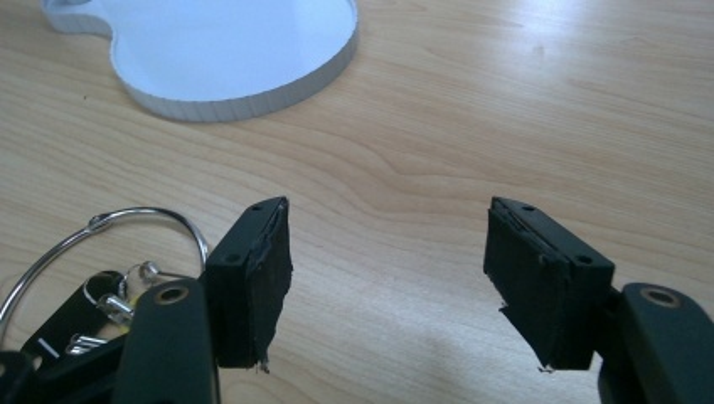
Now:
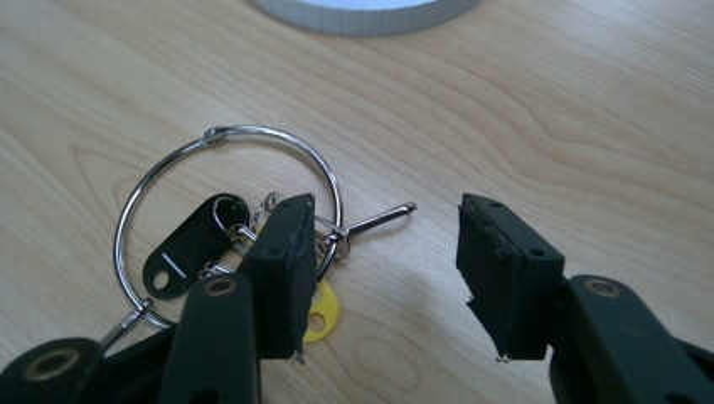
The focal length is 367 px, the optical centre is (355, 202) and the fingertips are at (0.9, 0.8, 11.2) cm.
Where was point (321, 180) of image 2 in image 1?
[197, 245]
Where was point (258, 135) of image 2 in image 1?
[141, 215]
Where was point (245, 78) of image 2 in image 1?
[133, 170]
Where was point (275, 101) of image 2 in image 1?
[159, 185]
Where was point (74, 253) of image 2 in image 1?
out of view
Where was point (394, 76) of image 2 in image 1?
[264, 147]
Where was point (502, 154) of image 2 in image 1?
[358, 194]
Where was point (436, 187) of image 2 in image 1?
[300, 233]
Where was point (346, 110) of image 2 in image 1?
[221, 182]
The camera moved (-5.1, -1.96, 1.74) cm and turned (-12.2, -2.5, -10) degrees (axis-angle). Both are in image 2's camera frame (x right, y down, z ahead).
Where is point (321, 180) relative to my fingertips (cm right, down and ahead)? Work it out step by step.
Same point in image 1: (197, 245)
Lens distortion: small
With the camera's turn undone = (197, 245) rotated by (12.2, 2.5, 10) degrees = (217, 140)
Parallax in x = 217 − 321 = -104 px
Pixels from centre = 217 − 355 = -138 px
Depth = (focal length × move right − pixels from centre × move ahead) ÷ parallax = (367 × (-5.1) − (-138) × 1.74) ÷ (-104) = (-1871.7 − (-240.12)) ÷ (-104) = -1631.58 ÷ (-104) = 15.7 cm
Right of the camera = (x − centre x) × depth ÷ focal length = (321 − 355) × 15.7 ÷ 367 = -1.5 cm
Down from the camera = (y − centre y) × depth ÷ focal length = (180 − 202) × 15.7 ÷ 367 = -0.9 cm
Offset = (right, down, depth) − fingertips = (-1.5, -0.9, 15.7) − (0.9, 0.8, 11.2) = (-2.4, -1.7, 4.5) cm
Would the fingertips close on that exact spot? no
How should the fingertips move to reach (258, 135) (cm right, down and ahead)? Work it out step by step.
Same point in image 1: (141, 215)
Lens distortion: small
With the camera's turn undone = (141, 215) rotated by (12.2, 2.5, 10) degrees = (165, 101)
Parallax in x = 165 − 258 = -93 px
Pixels from centre = 165 − 355 = -190 px
Depth = (focal length × move right − pixels from centre × move ahead) ÷ parallax = (367 × (-5.1) − (-190) × 1.74) ÷ (-93) = (-1871.7 − (-330.6)) ÷ (-93) = -1541.1 ÷ (-93) = 16.6 cm
Right of the camera = (x − centre x) × depth ÷ focal length = (258 − 355) × 16.6 ÷ 367 = -4.4 cm
Down from the camera = (y − centre y) × depth ÷ focal length = (135 − 202) × 16.6 ÷ 367 = -3.0 cm
Offset = (right, down, depth) − fingertips = (-4.4, -3.0, 16.6) − (0.9, 0.8, 11.2) = (-5.3, -3.8, 5.4) cm
Would the fingertips close on that exact spot? no
